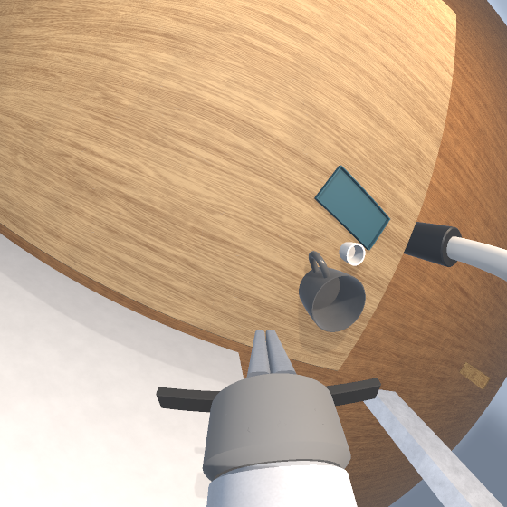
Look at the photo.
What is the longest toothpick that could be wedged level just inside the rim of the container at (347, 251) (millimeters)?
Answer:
30
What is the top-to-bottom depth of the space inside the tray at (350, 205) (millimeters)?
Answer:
8
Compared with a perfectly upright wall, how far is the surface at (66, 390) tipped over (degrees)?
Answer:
0
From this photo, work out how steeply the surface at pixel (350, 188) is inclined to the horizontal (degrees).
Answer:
1
